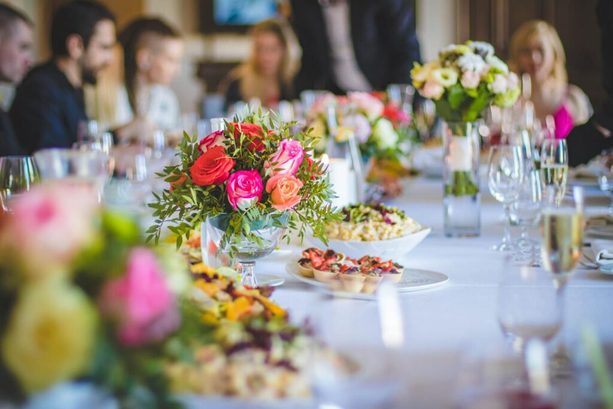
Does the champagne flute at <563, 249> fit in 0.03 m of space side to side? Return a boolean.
false

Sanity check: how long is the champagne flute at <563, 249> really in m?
0.25

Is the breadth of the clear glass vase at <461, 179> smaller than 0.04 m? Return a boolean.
false

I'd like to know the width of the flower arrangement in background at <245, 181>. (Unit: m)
0.27

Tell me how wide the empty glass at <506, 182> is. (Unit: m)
0.07

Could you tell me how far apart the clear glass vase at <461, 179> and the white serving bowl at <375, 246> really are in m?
0.44

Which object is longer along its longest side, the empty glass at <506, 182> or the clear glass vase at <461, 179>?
clear glass vase

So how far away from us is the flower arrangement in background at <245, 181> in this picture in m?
1.63

